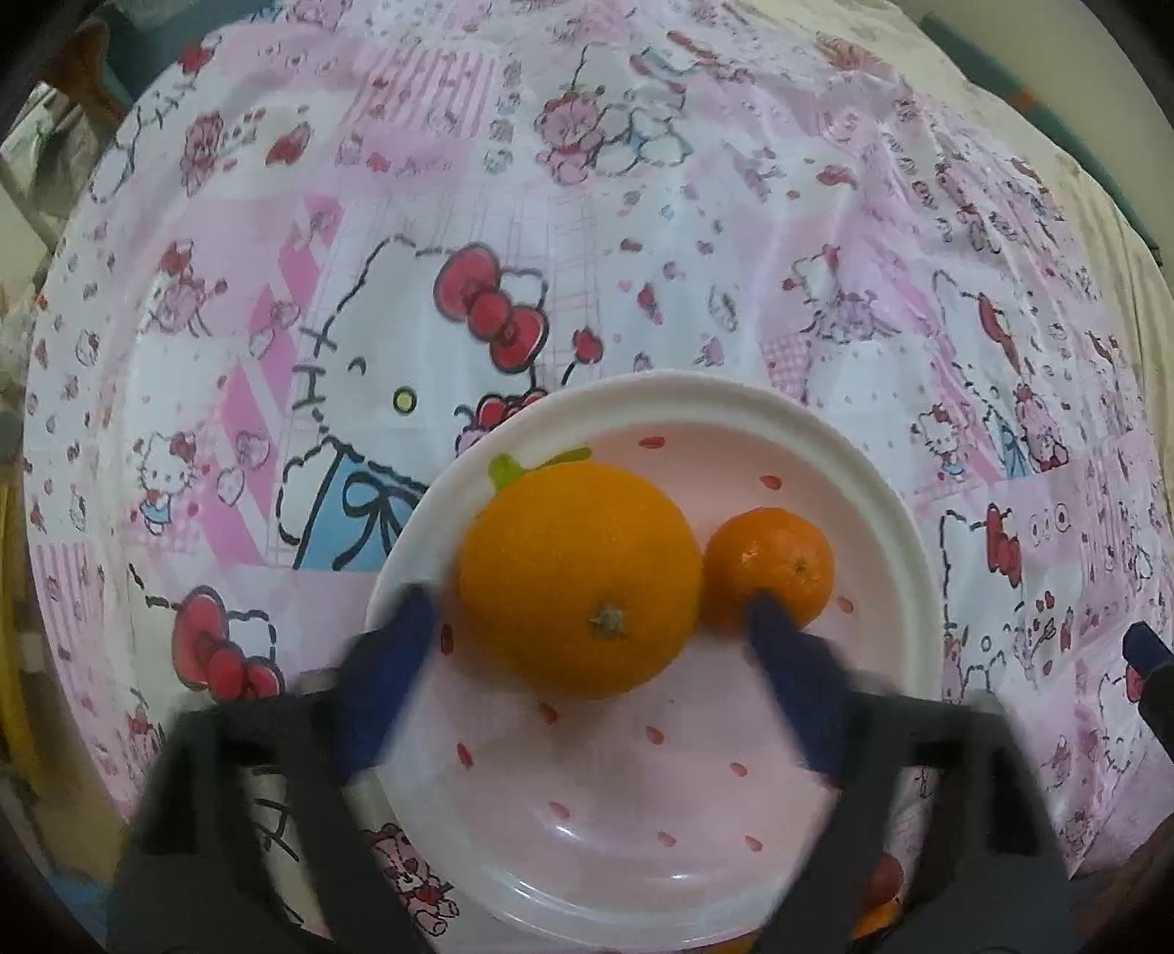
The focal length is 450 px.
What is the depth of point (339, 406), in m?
0.137
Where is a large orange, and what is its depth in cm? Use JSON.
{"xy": [580, 564], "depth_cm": 9.5}
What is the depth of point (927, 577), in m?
0.133
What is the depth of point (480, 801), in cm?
10.8
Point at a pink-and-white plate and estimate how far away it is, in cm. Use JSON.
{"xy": [658, 816], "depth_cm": 12.1}
